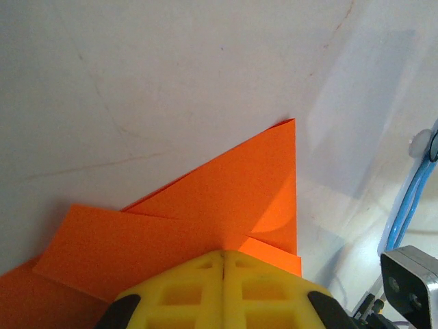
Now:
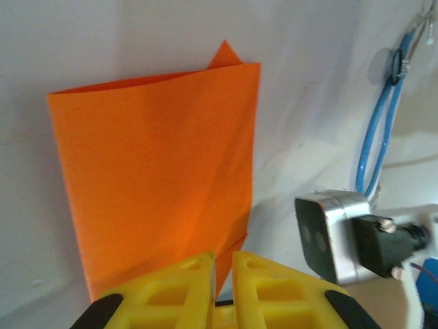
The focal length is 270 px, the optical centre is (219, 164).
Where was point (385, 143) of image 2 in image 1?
[413, 209]
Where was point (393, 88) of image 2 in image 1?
[429, 163]
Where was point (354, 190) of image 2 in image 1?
[384, 248]
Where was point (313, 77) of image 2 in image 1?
[384, 155]
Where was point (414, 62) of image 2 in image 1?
out of view
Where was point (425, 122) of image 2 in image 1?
out of view
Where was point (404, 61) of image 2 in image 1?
out of view
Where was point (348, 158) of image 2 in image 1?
[386, 219]
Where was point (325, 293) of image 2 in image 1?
on the gripper
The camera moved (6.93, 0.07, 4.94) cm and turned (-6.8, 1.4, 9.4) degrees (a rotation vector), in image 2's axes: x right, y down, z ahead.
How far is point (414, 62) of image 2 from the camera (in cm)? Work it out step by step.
Same point in image 1: out of view, so can't triangulate
Estimated depth ≈ 51.9 cm
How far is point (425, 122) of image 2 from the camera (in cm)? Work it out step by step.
Same point in image 1: out of view, so can't triangulate
Estimated depth ≈ 53.6 cm
